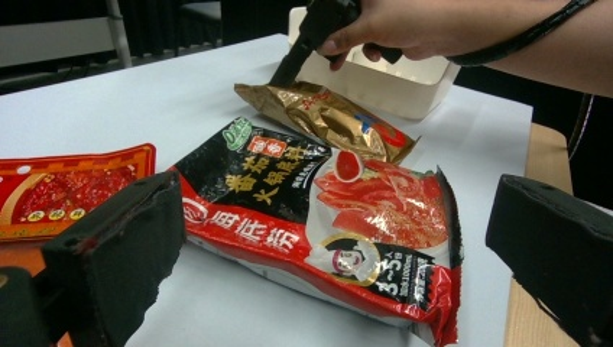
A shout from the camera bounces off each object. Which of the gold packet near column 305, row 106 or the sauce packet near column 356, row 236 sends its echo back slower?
the gold packet
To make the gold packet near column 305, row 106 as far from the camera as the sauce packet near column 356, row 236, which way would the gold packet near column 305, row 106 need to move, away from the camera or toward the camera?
toward the camera
